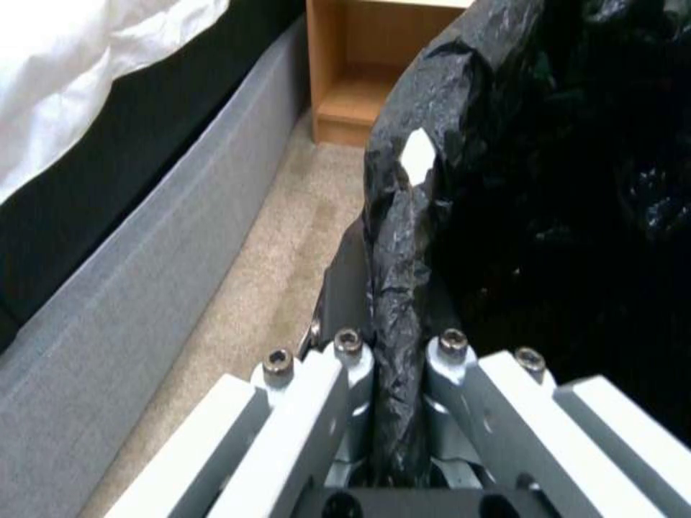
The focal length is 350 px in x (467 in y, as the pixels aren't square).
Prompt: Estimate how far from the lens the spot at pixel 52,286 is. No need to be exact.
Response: around 15 in

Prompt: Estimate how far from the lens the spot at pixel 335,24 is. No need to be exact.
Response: around 38 in

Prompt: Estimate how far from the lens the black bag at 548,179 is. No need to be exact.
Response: around 7 in

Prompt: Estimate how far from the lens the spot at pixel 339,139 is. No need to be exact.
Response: around 37 in

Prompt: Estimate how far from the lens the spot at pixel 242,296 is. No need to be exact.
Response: around 25 in

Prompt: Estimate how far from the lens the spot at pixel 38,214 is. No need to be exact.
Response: around 14 in

